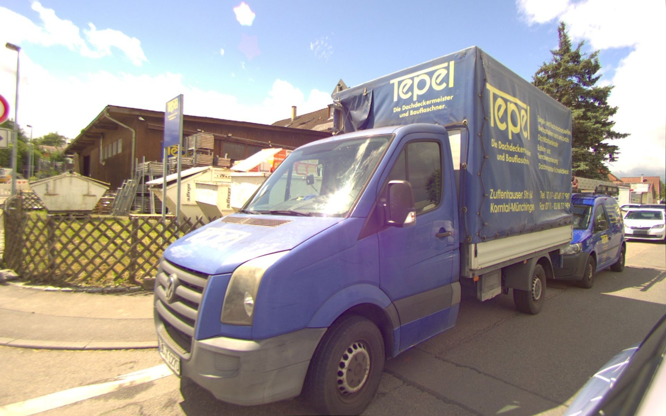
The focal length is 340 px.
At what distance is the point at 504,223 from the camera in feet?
12.1

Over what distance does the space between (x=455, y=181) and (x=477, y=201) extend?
31cm

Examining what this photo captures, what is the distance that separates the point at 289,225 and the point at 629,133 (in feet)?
82.8

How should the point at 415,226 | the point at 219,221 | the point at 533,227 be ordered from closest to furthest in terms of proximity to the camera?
the point at 415,226 → the point at 219,221 → the point at 533,227

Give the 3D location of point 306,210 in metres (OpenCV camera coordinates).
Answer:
(-0.17, 0.05, 2.65)

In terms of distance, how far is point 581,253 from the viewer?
619 cm

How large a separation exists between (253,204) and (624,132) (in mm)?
24550

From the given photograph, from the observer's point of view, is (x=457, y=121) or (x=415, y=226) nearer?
(x=415, y=226)

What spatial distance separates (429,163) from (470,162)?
402 millimetres

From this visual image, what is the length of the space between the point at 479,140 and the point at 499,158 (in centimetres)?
41

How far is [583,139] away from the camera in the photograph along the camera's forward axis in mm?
20779

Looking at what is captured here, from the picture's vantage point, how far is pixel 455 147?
11.9ft

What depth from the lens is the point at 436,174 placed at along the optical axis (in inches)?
138

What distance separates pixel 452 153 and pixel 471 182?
1.20ft

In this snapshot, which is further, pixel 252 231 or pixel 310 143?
pixel 310 143

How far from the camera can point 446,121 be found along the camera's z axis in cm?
363

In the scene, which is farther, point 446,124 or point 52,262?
point 52,262

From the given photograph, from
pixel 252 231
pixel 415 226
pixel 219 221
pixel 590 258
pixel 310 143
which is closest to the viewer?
pixel 252 231

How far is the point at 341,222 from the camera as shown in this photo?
7.87 feet

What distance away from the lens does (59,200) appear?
12281 mm

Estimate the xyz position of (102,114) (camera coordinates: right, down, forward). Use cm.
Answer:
(-1164, -446, 1771)

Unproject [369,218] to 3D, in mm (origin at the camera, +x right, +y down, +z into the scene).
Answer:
(302, 101, 2547)

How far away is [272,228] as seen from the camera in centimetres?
248
